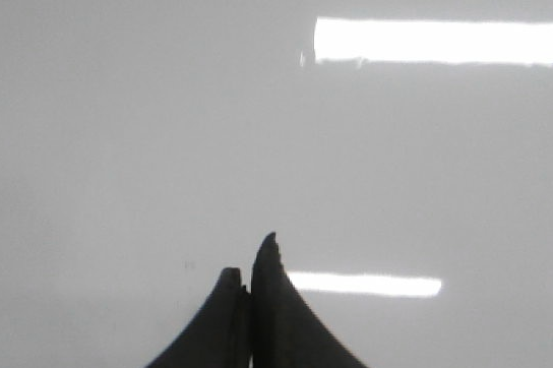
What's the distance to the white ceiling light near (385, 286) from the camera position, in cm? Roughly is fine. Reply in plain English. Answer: Its depth is about 44 cm.
